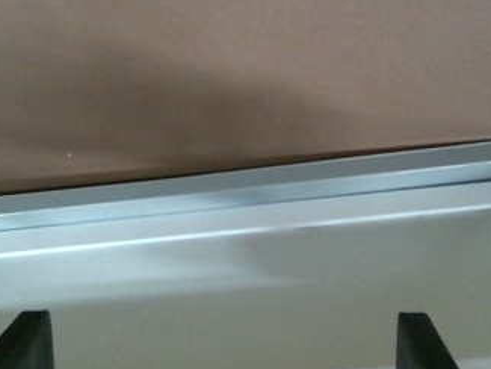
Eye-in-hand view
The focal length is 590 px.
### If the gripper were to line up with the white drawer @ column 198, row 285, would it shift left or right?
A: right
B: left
B

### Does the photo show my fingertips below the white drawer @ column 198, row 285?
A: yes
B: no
A

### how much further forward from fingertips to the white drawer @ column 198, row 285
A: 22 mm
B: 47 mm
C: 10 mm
B

